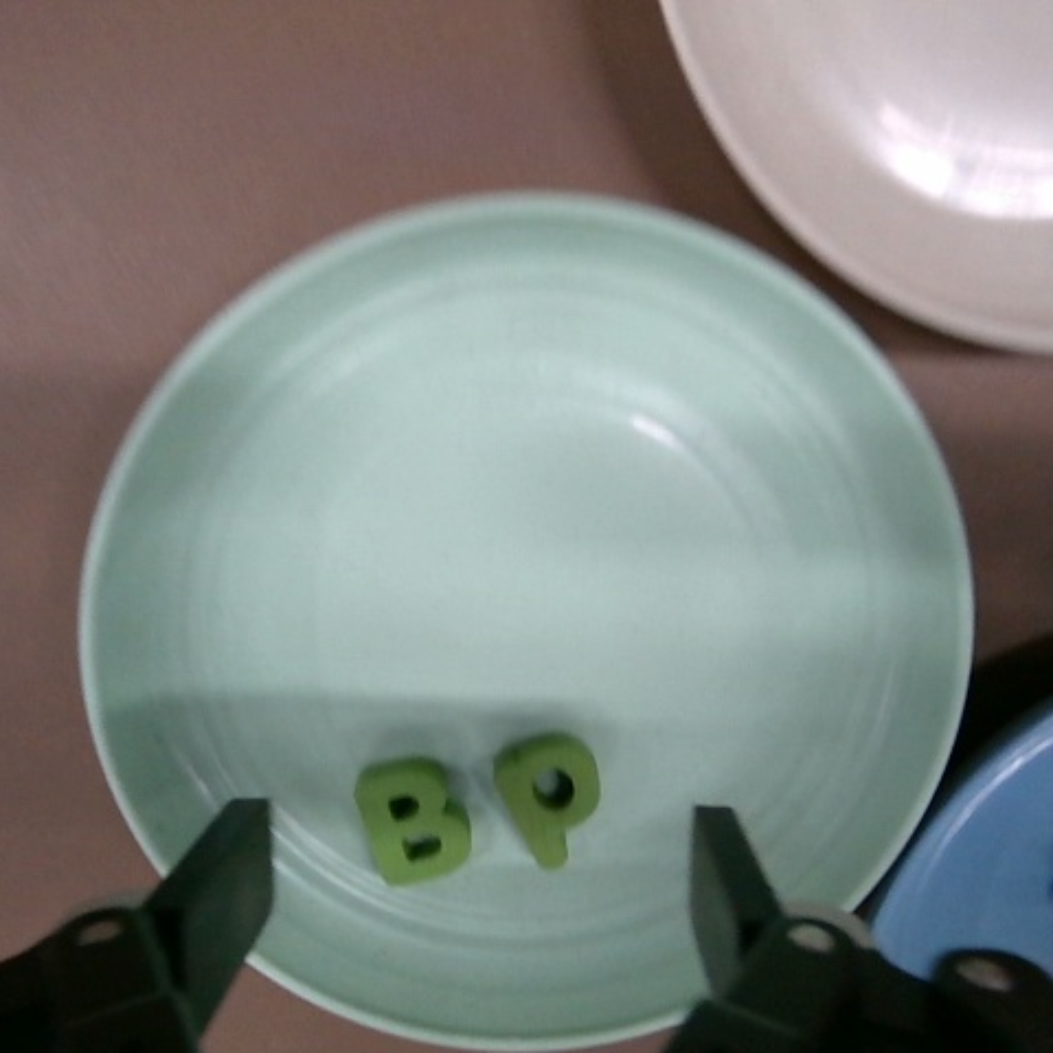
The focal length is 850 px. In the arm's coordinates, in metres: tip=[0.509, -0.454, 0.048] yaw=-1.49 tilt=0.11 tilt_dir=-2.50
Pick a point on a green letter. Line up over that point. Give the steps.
Green letter: pixel (420, 828)
Going straight down, the gripper lands at: (483, 749)
Gap right in the picture ~ -0.016 m
Gap up in the picture ~ -0.017 m
Picture right, in the arm's axes = (cos(yaw), sin(yaw)) = (cos(-1.49), sin(-1.49)) = (0.081, -0.997)
Picture up, in the arm's axes = (-sin(yaw), cos(yaw)) = (0.997, 0.081)
Move = gap right * picture right + gap up * picture up = -0.016 * (0.081, -0.997) + (-0.017) * (0.997, 0.081) = (-0.018, 0.015) m
Target = tip + move = (0.509, -0.454) + (-0.018, 0.015) = (0.491, -0.439) m
Distance to move = sqrt((-0.018)**2 + 0.015**2) = 0.023 m
Lined up to begin with (within 0.02 m)? 0.023 >= 0.02, so no
